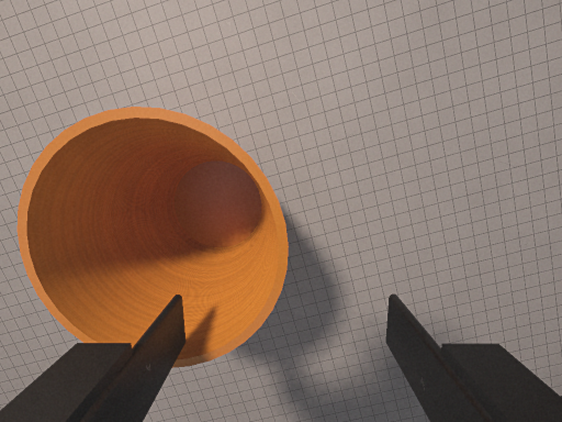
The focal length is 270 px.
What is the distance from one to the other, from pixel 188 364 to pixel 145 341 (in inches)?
1.16

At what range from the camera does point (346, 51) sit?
5.86 inches

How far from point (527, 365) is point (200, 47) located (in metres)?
0.294

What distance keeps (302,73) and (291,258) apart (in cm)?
11.1

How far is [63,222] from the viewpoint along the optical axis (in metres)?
0.095

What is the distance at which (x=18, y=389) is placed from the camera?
0.197m

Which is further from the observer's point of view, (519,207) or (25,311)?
(25,311)

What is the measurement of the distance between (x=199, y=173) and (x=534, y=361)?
0.842 ft

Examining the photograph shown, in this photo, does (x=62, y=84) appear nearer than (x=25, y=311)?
Yes

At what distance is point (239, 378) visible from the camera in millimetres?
191

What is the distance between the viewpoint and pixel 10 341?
189 mm

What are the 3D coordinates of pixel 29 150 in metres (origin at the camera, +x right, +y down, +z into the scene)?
(-0.154, -0.037, 0.163)

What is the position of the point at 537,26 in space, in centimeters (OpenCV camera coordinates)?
(13.9, -9.9, 14.5)

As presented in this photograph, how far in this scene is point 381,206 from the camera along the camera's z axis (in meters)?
0.165

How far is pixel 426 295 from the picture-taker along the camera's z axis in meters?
0.176

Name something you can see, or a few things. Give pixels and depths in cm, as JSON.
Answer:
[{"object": "cup", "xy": [153, 231], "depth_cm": 14.2}]

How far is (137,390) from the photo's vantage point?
0.064m
